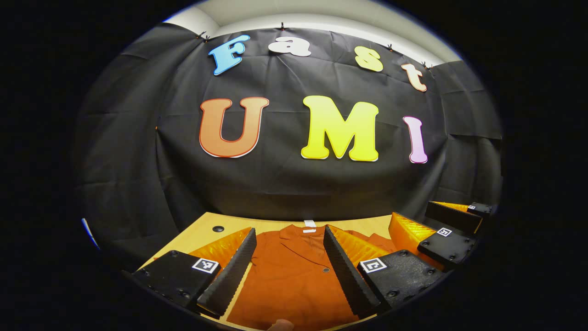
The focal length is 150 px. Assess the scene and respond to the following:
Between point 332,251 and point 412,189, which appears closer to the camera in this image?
point 332,251

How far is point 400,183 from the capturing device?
2.023 ft

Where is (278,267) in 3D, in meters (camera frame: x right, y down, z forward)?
(-0.042, 0.322, 0.336)

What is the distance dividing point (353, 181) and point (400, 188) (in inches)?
12.75

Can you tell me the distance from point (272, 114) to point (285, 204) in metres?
0.43

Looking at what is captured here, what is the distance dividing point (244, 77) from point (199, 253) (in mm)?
718

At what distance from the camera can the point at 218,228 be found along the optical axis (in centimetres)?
51.9

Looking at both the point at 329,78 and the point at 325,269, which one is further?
the point at 329,78

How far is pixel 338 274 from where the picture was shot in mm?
80

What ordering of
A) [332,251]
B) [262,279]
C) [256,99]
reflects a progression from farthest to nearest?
1. [256,99]
2. [262,279]
3. [332,251]

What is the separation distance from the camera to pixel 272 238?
0.49 metres

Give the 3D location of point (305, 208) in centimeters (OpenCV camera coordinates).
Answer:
(5.9, 19.5, 63.4)

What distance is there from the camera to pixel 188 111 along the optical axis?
1.657 ft

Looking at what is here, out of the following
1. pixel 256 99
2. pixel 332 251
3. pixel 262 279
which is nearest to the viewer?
pixel 332 251

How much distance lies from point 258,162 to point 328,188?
310 mm

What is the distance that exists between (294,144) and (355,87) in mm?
440

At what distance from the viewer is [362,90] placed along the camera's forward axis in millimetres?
551

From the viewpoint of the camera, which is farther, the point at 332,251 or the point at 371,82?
the point at 371,82

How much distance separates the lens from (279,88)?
53.5 centimetres

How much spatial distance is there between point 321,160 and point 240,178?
340mm

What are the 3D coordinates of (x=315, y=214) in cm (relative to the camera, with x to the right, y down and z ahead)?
(10.8, 24.0, 64.9)

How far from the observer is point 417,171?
606mm

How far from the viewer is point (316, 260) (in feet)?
1.20
